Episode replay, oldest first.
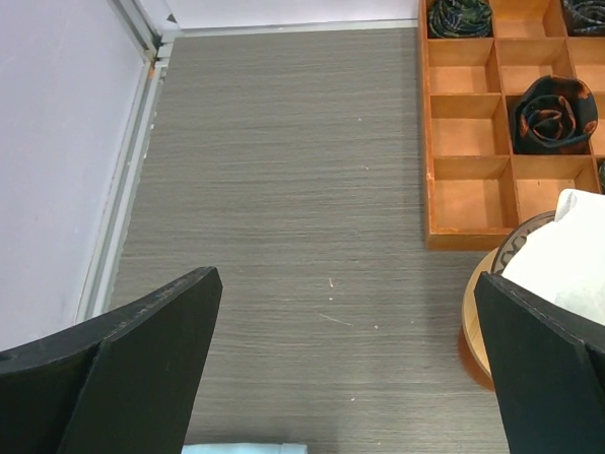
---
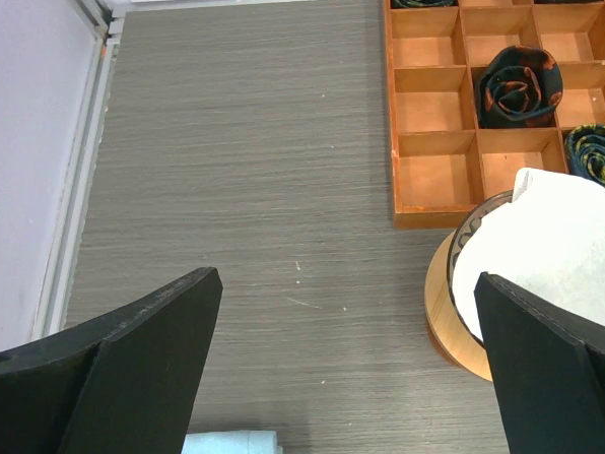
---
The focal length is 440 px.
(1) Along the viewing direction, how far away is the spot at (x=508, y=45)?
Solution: 20.2 inches
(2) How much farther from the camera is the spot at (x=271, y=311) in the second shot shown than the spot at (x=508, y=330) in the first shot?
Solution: 13.3 inches
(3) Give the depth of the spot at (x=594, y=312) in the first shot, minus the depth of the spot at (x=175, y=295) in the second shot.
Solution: 3.7 inches
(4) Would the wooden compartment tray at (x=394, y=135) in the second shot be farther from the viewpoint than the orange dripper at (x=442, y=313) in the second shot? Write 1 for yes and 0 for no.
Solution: 1
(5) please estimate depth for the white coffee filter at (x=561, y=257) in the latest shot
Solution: 8.6 inches
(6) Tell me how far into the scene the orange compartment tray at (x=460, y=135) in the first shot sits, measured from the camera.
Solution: 20.0 inches
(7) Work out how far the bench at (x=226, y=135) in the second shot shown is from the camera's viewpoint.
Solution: 21.0 inches
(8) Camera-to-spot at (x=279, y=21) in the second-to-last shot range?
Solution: 25.2 inches
